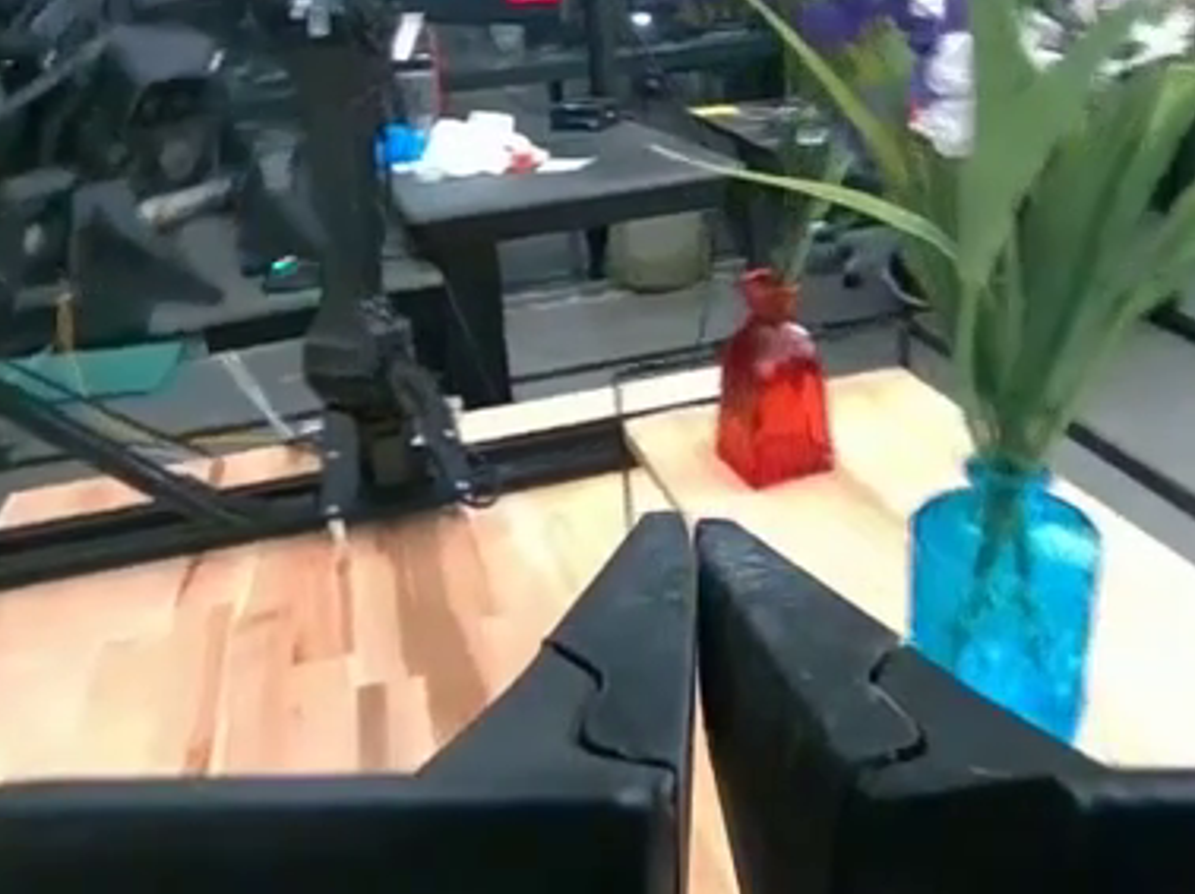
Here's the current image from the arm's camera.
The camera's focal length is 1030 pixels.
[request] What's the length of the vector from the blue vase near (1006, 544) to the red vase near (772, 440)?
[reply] It comes to 218 mm.
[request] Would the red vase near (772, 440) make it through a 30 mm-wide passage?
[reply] No.
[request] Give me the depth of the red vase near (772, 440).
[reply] Roughly 556 mm from the viewpoint.
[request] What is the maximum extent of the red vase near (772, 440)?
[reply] I'd put the red vase near (772, 440) at 114 mm.
